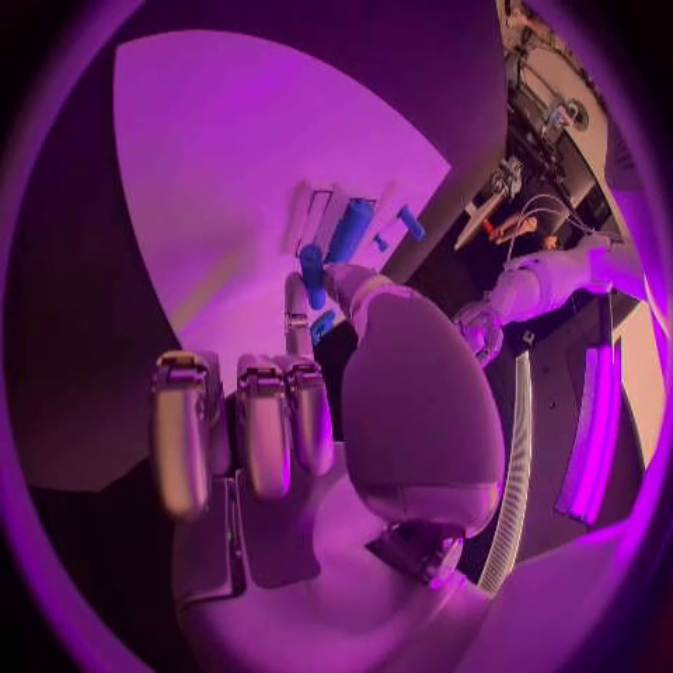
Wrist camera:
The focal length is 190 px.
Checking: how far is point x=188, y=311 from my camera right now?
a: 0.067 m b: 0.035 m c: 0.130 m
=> c
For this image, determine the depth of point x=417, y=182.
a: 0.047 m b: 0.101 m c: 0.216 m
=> c
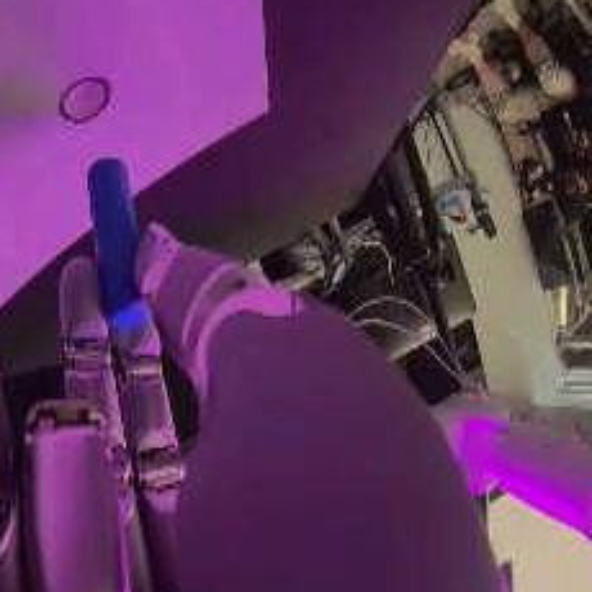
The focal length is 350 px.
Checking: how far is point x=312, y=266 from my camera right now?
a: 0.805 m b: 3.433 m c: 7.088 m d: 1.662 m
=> d
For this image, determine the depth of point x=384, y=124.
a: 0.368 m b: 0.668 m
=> a
